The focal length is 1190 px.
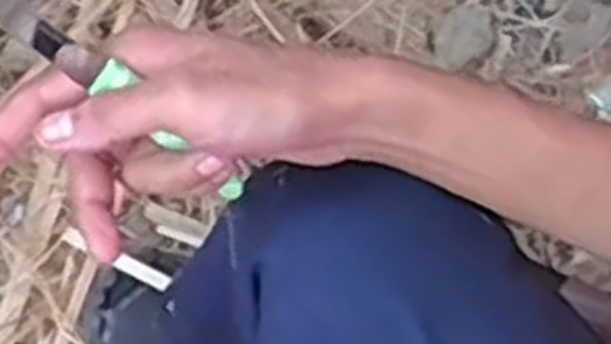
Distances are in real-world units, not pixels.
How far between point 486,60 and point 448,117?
0.758 meters

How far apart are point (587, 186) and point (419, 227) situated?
0.267ft

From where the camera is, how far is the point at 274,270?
0.569m

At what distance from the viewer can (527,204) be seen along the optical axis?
535mm

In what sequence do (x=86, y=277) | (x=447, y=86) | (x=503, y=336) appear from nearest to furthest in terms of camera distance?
(x=447, y=86), (x=503, y=336), (x=86, y=277)

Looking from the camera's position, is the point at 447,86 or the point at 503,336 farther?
the point at 503,336

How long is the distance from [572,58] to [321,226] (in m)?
0.755

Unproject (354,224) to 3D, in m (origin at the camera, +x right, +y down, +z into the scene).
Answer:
(0.023, 0.024, 0.546)

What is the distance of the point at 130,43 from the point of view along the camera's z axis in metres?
0.509

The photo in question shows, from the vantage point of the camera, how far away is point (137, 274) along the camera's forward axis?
107.5cm

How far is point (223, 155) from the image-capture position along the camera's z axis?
0.512 metres

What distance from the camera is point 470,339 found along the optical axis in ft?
1.835

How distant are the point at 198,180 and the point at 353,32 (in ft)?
2.484

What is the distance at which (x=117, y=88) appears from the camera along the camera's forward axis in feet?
1.652

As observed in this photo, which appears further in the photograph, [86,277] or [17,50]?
[17,50]

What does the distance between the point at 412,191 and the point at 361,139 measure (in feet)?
0.178

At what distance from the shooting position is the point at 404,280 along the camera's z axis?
21.57 inches

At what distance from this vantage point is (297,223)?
555 mm

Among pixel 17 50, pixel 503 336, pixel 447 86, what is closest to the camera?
pixel 447 86

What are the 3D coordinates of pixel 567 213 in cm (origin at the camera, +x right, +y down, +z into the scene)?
(11.9, 1.9, 53.4)

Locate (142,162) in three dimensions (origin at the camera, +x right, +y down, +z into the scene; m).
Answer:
(-0.072, -0.004, 0.536)

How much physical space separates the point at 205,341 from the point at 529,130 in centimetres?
39.1
